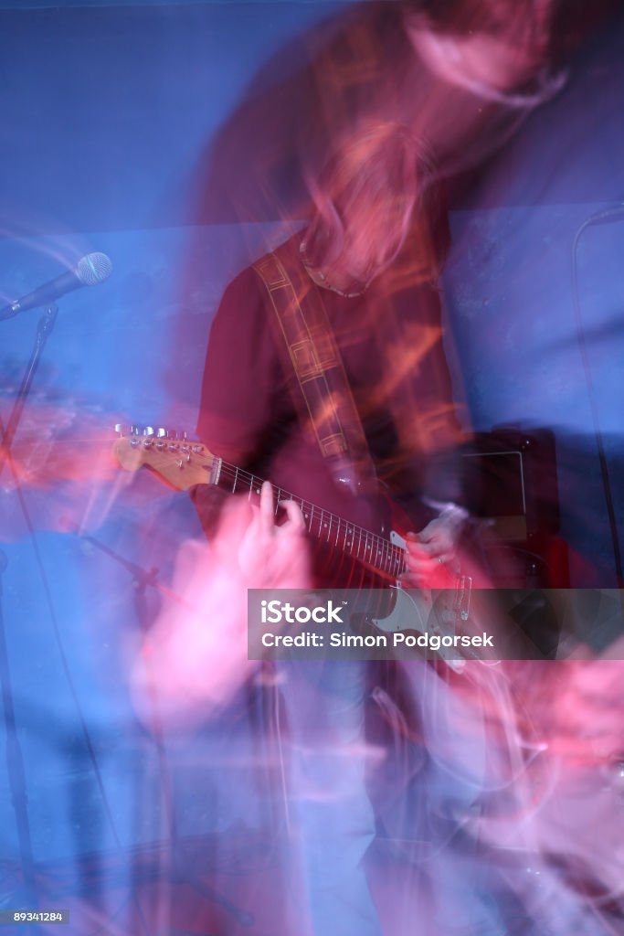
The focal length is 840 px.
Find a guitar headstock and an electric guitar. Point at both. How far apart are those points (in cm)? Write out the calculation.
Guitar headstock: at (164, 455), depth: about 153.4 cm
Electric guitar: at (319, 526), depth: about 163.9 cm
Gap across the image: about 31.3 cm
Depth gap = 163.9 - 153.4 = 10.5 cm
Total distance = sqrt(gap across the image^2 + depth gap^2) = sqrt(31.3^2 + 10.5^2) = 33.0 cm
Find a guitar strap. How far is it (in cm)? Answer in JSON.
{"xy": [317, 366], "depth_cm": 170.0}
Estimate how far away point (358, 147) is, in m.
1.711
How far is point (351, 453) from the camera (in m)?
1.706
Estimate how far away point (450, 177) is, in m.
1.747
